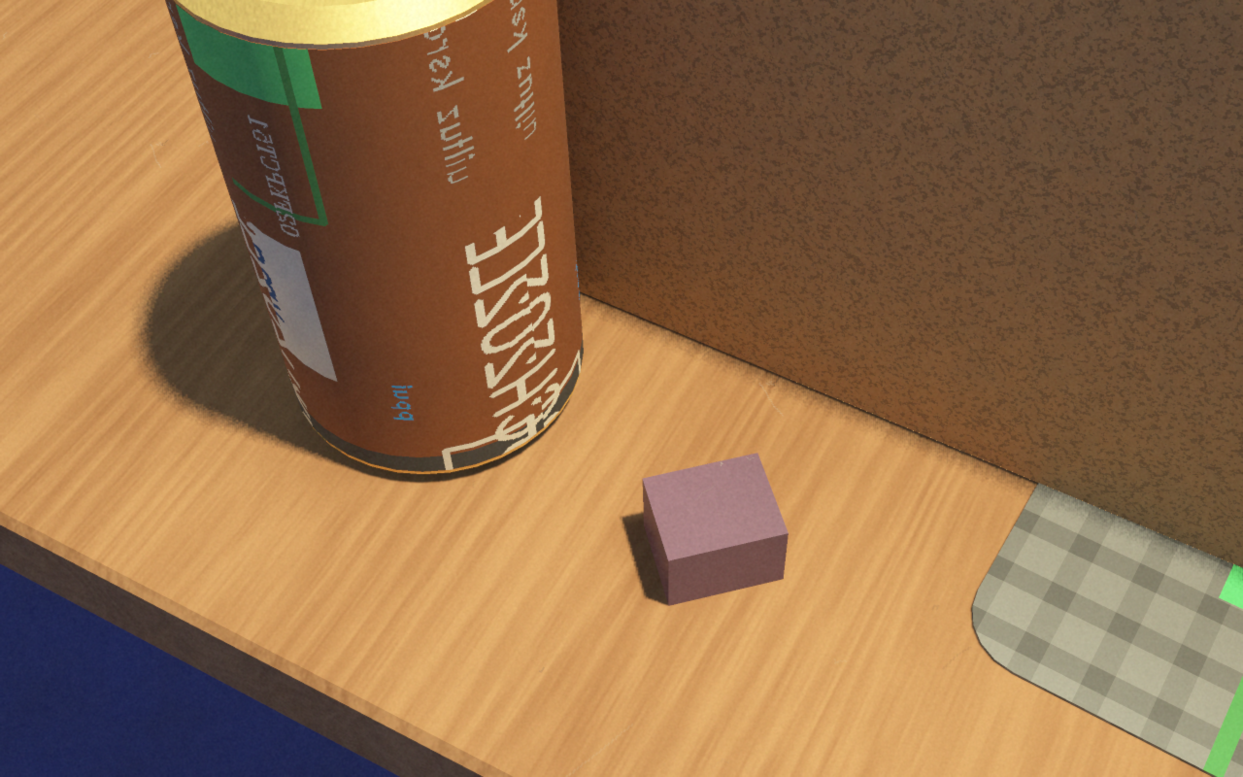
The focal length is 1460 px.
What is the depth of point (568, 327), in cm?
30.8
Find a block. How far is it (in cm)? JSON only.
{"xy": [714, 528], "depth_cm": 28.6}
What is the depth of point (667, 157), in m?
0.298
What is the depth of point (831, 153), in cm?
27.4
